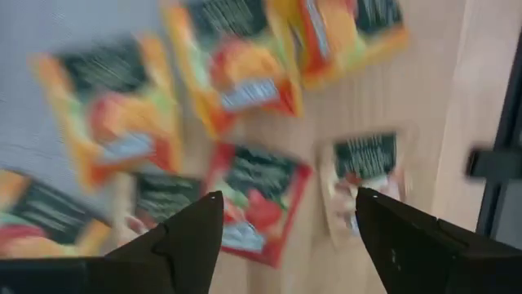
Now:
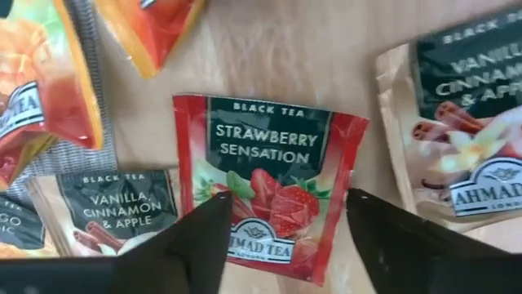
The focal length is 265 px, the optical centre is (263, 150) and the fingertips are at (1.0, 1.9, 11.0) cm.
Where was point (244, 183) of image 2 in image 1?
[243, 197]
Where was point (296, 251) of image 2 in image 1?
[265, 243]
